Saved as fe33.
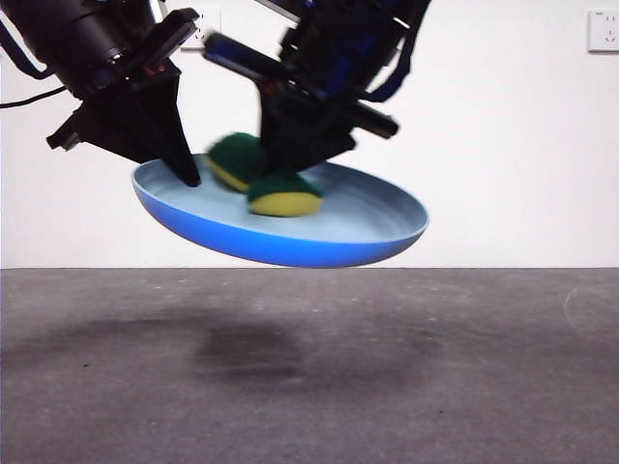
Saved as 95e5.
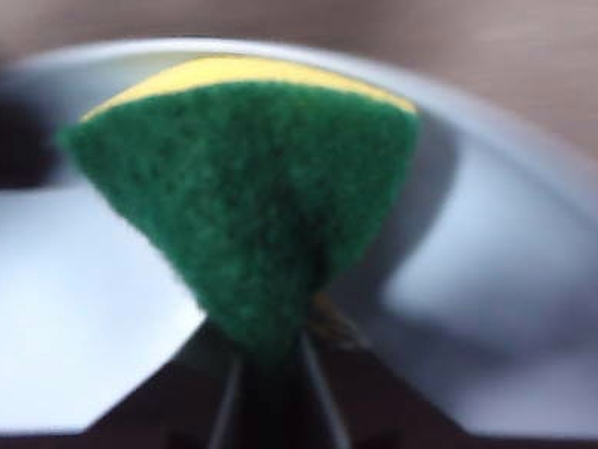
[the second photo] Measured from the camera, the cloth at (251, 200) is 4 inches away.
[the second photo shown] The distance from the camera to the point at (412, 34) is 11 inches.
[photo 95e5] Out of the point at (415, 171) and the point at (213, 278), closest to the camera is the point at (213, 278).
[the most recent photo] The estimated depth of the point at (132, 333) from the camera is 10 inches.
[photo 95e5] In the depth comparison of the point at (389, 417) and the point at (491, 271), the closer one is the point at (389, 417).
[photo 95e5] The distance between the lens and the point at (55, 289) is 9 inches.
